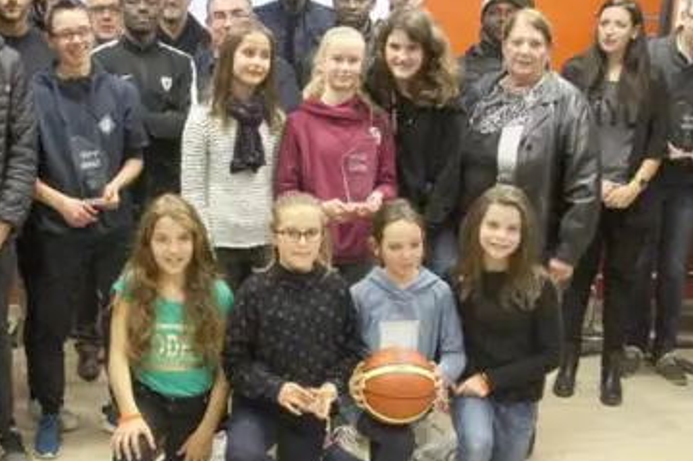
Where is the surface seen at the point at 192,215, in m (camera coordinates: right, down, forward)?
(-0.43, -0.04, 3.04)

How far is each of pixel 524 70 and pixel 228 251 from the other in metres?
1.17

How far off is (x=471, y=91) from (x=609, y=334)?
1347 millimetres

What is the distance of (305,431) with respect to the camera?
311 cm

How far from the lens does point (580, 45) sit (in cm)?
625

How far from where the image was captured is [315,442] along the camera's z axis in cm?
314

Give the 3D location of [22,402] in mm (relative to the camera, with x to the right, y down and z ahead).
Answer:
(-1297, 687, 4266)

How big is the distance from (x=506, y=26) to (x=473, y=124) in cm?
38

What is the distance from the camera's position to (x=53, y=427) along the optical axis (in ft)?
12.4

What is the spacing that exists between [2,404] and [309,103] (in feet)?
4.72

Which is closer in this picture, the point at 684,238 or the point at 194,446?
the point at 194,446

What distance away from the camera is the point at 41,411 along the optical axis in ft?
12.6

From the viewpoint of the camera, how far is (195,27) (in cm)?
490

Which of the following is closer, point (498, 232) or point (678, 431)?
point (498, 232)

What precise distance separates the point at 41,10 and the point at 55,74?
0.94 metres

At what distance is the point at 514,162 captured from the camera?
147 inches

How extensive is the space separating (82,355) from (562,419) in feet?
6.68

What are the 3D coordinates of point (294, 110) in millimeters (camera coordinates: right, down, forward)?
(-177, -402, 3671)

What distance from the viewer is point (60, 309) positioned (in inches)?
145

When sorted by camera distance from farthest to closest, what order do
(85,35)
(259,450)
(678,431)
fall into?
(678,431)
(85,35)
(259,450)

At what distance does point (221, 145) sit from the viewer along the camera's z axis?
11.6 ft

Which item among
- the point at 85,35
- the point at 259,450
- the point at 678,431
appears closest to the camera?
the point at 259,450

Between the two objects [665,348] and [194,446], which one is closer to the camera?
[194,446]
